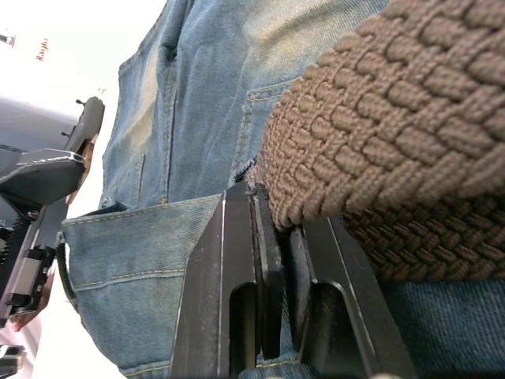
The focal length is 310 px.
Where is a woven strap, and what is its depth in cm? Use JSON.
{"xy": [337, 158], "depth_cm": 5.9}
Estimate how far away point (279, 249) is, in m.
0.063
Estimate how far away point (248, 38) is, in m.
0.204
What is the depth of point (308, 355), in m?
0.064
